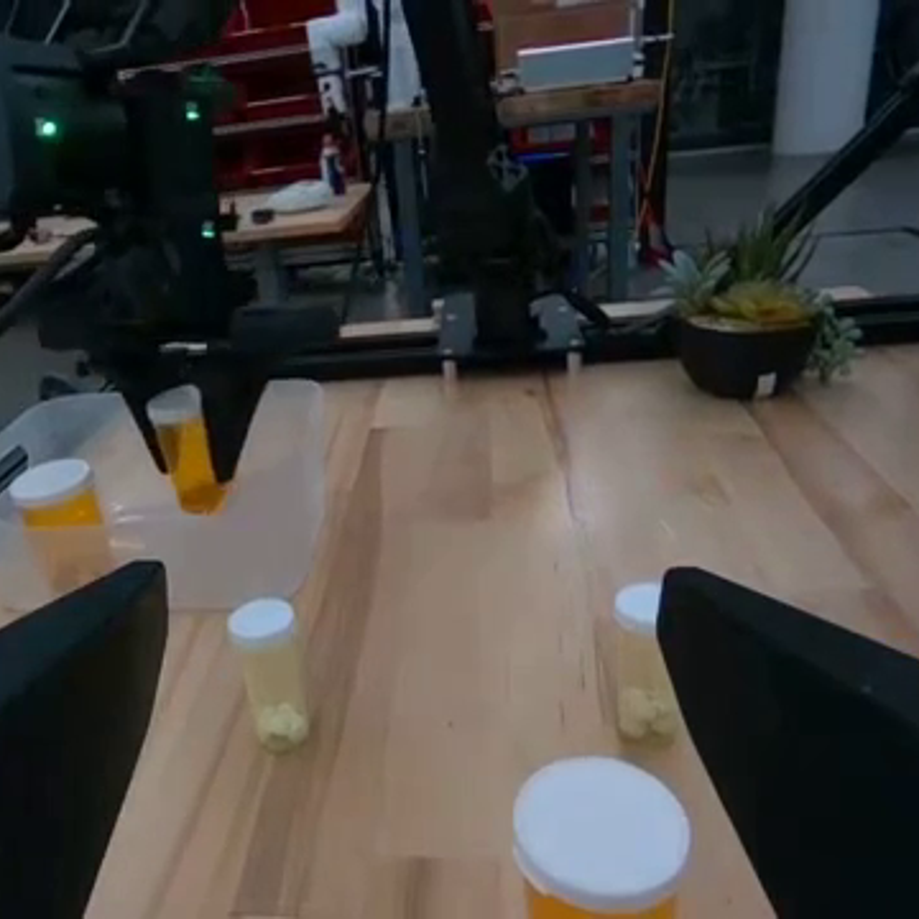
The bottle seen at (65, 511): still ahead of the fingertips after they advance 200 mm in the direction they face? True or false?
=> True.
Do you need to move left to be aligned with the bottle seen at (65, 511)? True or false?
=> True.
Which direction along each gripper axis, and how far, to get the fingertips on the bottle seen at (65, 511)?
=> Left: 170 mm, down: 121 mm, forward: 318 mm.
